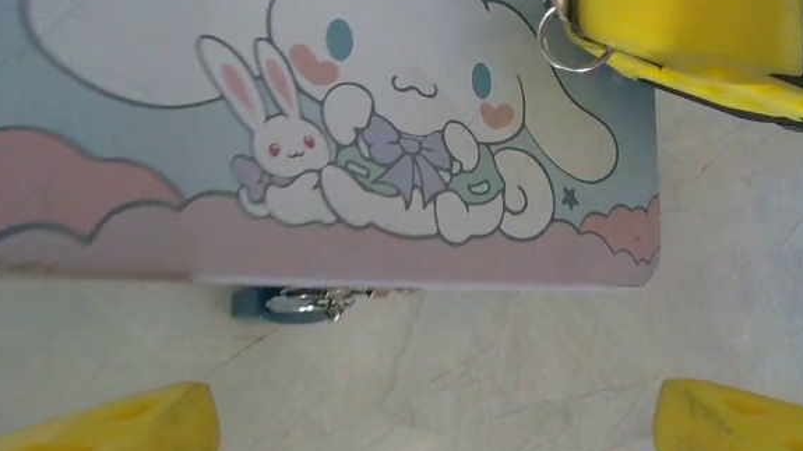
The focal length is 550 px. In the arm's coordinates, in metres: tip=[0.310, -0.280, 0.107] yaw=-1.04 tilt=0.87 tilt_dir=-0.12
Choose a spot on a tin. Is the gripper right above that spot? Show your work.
Tin: at (159, 48)
Where the gripper would land: (263, 370)
Error right in the picture ≈ -0.046 m
Error up in the picture ≈ 0.056 m
Picture right, in the arm's axes = (cos(yaw), sin(yaw)) = (cos(-1.04), sin(-1.04)) = (0.506, -0.862)
Picture up, in the arm's axes = (-sin(yaw), cos(yaw)) = (0.862, 0.506)
Move = error right × picture right + error up × picture up = -0.046 × (0.506, -0.862) + 0.056 × (0.862, 0.506) = (0.025, 0.068) m
New position = tip + move = (0.310, -0.280) + (0.025, 0.068) = (0.335, -0.212) m
Distance to move = √(0.025² + 0.068²) = 0.072 m
Lined up (within 0.02 m)? 0.072 ≥ 0.02, so no
